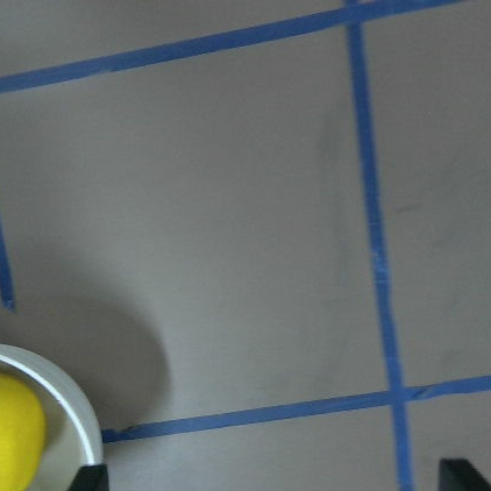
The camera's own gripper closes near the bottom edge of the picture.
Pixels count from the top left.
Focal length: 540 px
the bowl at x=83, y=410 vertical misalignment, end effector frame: Down: 3.5 cm.
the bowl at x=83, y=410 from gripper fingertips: 18.2 cm.
